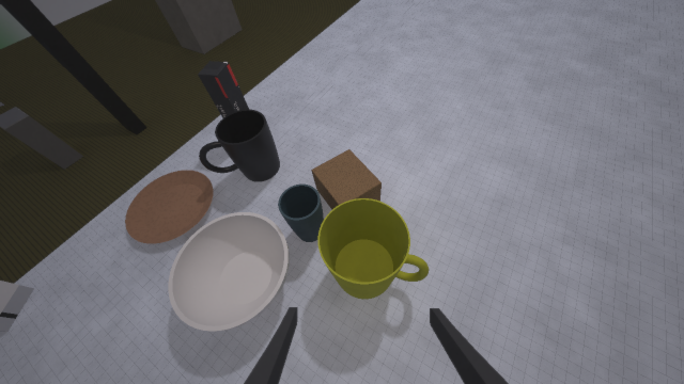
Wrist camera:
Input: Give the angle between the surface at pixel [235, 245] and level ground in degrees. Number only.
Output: 45
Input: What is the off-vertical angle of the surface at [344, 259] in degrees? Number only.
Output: 89
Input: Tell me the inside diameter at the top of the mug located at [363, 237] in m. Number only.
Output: 0.09
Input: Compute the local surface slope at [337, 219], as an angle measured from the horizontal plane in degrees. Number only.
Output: 86
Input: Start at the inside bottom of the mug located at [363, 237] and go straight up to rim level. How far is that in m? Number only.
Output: 0.10
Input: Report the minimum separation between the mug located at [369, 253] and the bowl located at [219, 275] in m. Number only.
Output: 0.04
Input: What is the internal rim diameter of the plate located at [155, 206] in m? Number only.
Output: 0.14
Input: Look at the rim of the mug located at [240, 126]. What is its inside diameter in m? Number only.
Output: 0.07
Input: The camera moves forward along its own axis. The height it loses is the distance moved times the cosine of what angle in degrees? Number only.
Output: 34
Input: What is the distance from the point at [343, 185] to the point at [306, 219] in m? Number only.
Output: 0.08
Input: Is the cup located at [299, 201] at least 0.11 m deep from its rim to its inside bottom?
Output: no
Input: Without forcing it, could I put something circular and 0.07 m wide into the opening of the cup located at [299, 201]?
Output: no
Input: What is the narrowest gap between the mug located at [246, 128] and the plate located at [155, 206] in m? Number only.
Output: 0.02
